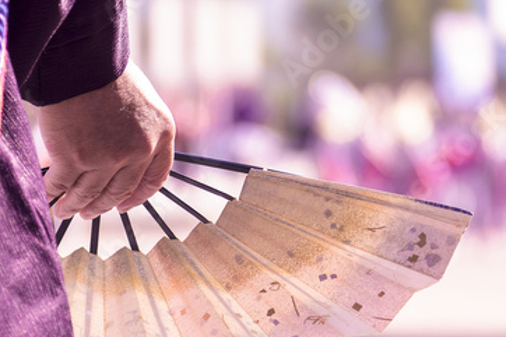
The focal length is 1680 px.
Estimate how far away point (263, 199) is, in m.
1.19
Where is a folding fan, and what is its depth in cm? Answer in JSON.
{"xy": [250, 283], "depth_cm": 119.1}
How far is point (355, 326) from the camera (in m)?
1.18
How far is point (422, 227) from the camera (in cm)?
113.4
